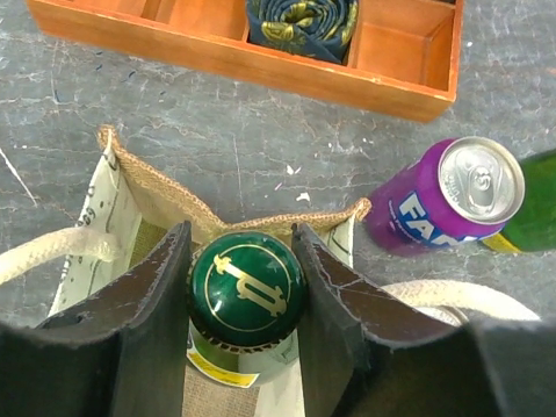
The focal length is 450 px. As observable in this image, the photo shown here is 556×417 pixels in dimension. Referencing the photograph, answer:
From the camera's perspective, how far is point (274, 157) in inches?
14.84

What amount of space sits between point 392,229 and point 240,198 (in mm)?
119

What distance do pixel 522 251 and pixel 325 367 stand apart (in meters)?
0.320

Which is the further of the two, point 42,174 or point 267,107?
point 267,107

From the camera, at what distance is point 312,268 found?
10.7 cm

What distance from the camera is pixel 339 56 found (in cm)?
35.5

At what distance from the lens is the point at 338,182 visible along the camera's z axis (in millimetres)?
381

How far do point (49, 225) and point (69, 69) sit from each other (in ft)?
0.441

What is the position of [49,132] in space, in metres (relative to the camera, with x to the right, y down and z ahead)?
(-0.184, -0.061, 0.350)

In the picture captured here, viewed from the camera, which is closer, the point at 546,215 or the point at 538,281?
the point at 546,215

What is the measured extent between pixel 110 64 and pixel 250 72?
0.392 feet

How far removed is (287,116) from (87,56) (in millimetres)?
178

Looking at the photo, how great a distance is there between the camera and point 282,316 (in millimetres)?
112

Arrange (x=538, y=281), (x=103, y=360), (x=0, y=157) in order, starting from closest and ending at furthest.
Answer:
(x=103, y=360)
(x=0, y=157)
(x=538, y=281)

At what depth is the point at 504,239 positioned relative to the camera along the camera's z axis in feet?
1.145

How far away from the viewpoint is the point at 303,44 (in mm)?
334

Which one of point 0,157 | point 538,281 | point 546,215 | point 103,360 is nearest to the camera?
point 103,360

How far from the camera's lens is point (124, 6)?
0.382 m

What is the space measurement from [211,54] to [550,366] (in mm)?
356

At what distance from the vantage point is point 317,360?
0.310ft

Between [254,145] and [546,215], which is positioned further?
[254,145]

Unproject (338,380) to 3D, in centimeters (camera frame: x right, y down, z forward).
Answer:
(1.0, 2.8, 7.5)

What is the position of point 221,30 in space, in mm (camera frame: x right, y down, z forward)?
(-51, -157, 392)
